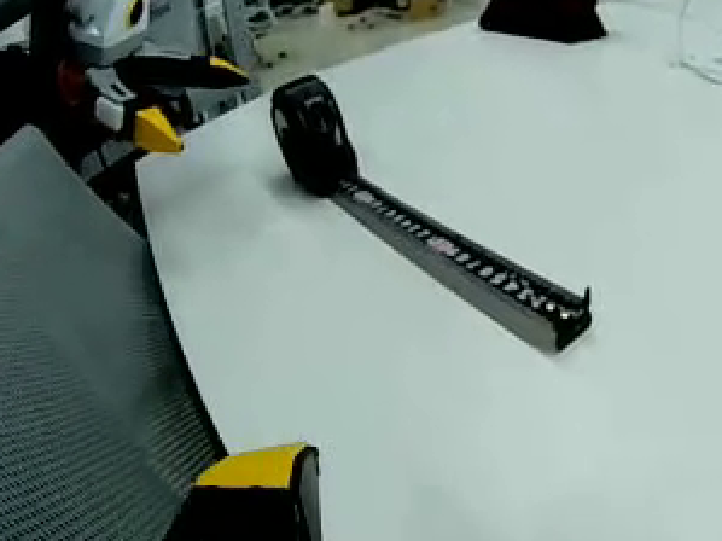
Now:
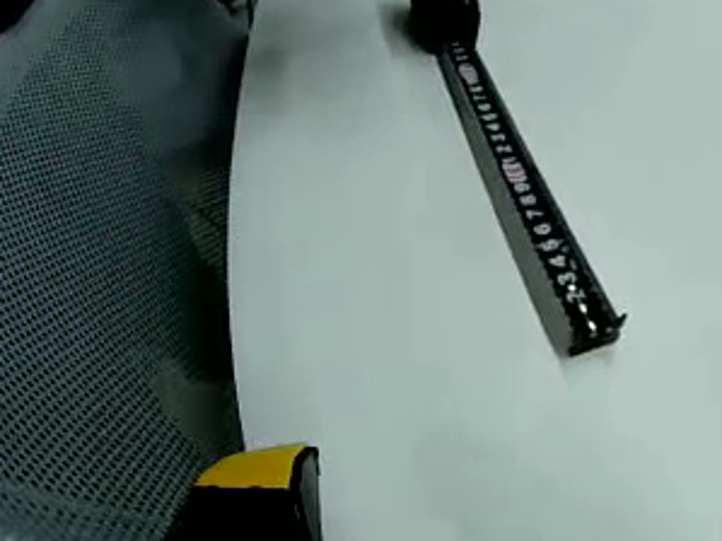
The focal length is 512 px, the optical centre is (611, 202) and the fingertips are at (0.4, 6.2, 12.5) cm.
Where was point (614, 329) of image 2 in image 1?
[584, 310]
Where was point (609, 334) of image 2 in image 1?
[582, 317]
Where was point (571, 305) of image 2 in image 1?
[540, 309]
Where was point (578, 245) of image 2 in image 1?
[521, 267]
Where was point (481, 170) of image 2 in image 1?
[407, 255]
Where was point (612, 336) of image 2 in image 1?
[586, 319]
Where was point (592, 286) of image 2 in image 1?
[549, 288]
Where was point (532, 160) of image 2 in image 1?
[452, 231]
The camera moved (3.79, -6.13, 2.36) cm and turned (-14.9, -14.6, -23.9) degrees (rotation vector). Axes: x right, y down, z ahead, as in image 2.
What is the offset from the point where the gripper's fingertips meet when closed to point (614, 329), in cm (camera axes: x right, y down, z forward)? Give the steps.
Match in image 1: (584, 310)
Lens distortion: small
Corrected for the turn = (584, 310) rotated by (14.9, 14.6, 23.9) degrees = (698, 186)
Parallax in y = 186 − 329 = -143 px
Pixels from centre = 186 − 202 = -16 px
Depth = (focal length × move down − pixels from centre × move ahead) / parallax = (512 × (-6.13) − (-16) × 2.36) / (-143) = (-3138.56 − (-37.76)) / (-143) = -3100.8 / (-143) = 21.7 cm
Right of the camera = (x − centre x) × depth / focal length = (614 − 611) × 21.7 / 512 = 0.1 cm
Down from the camera = (y − centre y) × depth / focal length = (329 − 202) × 21.7 / 512 = 5.4 cm
Offset = (right, down, depth) − fingertips = (0.1, 5.4, 21.7) − (0.4, 6.2, 12.5) = (-0.3, -0.8, 9.2) cm
If I closed now, would that point be between the fingertips? no
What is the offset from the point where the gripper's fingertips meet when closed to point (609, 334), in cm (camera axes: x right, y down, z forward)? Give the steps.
Match in image 1: (582, 317)
Lens distortion: small
Corrected for the turn = (582, 317) rotated by (14.9, 14.6, 23.9) degrees = (693, 191)
Parallax in y = 191 − 334 = -143 px
Pixels from centre = 191 − 202 = -11 px
Depth = (focal length × move down − pixels from centre × move ahead) / parallax = (512 × (-6.13) − (-11) × 2.36) / (-143) = (-3138.56 − (-25.96)) / (-143) = -3112.6 / (-143) = 21.8 cm
Right of the camera = (x − centre x) × depth / focal length = (609 − 611) × 21.8 / 512 = -0.1 cm
Down from the camera = (y − centre y) × depth / focal length = (334 − 202) × 21.8 / 512 = 5.6 cm
Offset = (right, down, depth) − fingertips = (-0.1, 5.6, 21.8) − (0.4, 6.2, 12.5) = (-0.5, -0.6, 9.3) cm
If I closed now, would that point be between the fingertips? no
